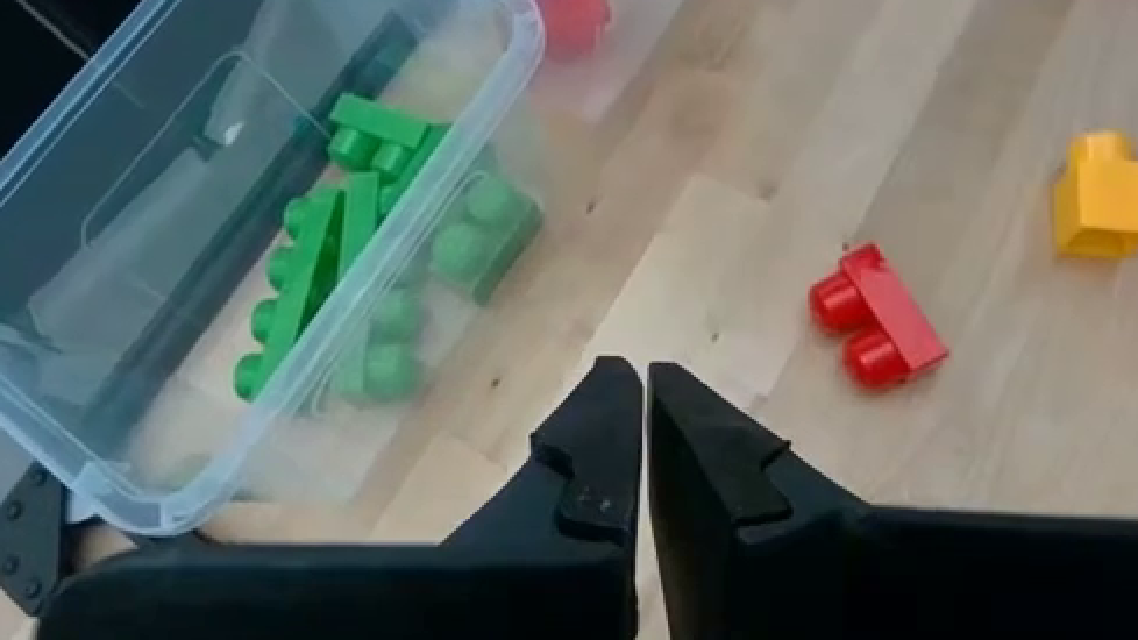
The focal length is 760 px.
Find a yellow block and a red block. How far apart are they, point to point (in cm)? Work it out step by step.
Yellow block: pixel (1106, 187), depth ~ 35.2 cm
Red block: pixel (857, 299), depth ~ 36.3 cm
Offset across the image ~ 12.6 cm
Depth offset = 36.3 - 35.2 = 1.1 cm
Straight-line distance = sqrt(offset across the image**2 + depth offset**2) = sqrt(12.6**2 + 1.1**2) = 12.6 cm
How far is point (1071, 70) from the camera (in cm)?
40.8
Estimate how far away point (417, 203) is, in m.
0.288
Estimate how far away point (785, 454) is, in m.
0.072
